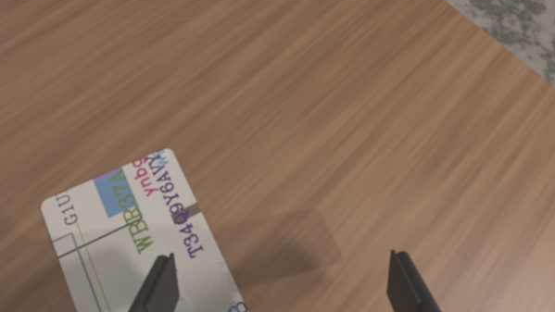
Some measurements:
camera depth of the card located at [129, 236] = 14.0 centimetres.
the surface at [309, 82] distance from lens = 17.3 centimetres.
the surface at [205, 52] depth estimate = 17.2 centimetres.
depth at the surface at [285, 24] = 18.3 centimetres.
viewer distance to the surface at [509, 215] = 16.2 centimetres.
